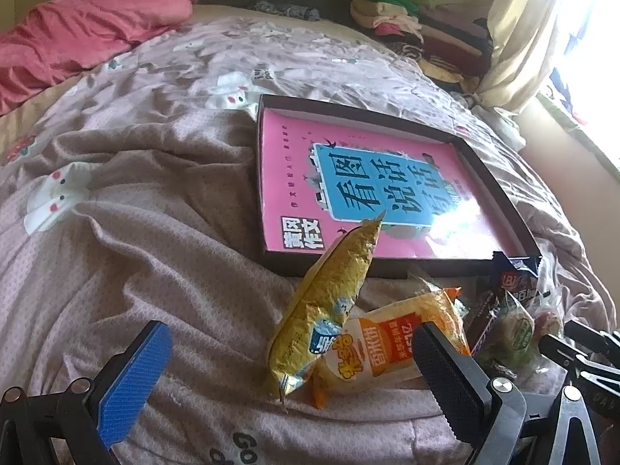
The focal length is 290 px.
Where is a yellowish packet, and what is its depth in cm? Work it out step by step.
Pixel: (322, 303)
Edges: (296, 290), (347, 316)
Size in the image = √((347 − 296)² + (316 − 290)²) = 57 px
Physical size ≈ 2.9 cm
Depth = focal length × physical size / size in the image = 290 × 2.9 / 57 = 14.8 cm
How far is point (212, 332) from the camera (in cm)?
15.2
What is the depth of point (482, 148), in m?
0.460
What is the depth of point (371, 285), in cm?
19.5
